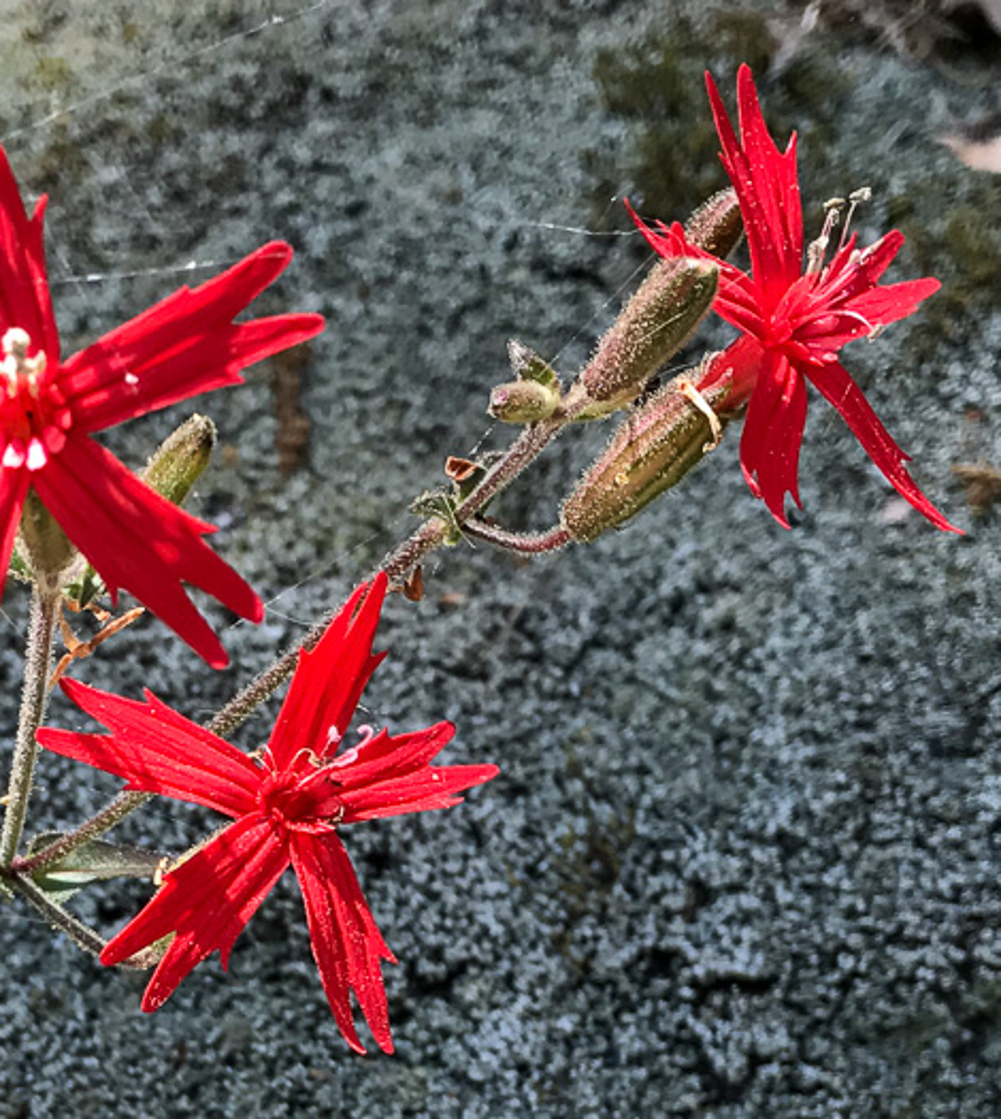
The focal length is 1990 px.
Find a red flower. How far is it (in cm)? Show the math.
Position in the image: (273, 815)
Endpoints: (154, 1007), (380, 576)
Apparent size = √((380 - 154)² + (1007 - 576)²) = 487 px
Actual size ≈ 3.7 cm
Distance = focal length · actual size / apparent size = 1990 · 3.7 / 487 = 15.1 cm
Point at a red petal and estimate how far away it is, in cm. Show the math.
Position in the image: (182, 346)
Endpoints: (71, 403), (290, 258)
Apparent size = √((290 - 71)² + (403 - 258)²) = 263 px
Actual size ≈ 1.8 cm
Distance = focal length · actual size / apparent size = 1990 · 1.8 / 263 = 13.6 cm
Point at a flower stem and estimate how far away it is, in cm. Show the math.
Position in the image: (290, 657)
Endpoints: (18, 870), (584, 401)
Apparent size = √((584 - 18)² + (870 - 401)²) = 735 px
Actual size ≈ 5.8 cm
Distance = focal length · actual size / apparent size = 1990 · 5.8 / 735 = 15.7 cm
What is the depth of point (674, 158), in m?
0.225
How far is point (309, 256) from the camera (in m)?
0.225
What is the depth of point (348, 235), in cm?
22.6
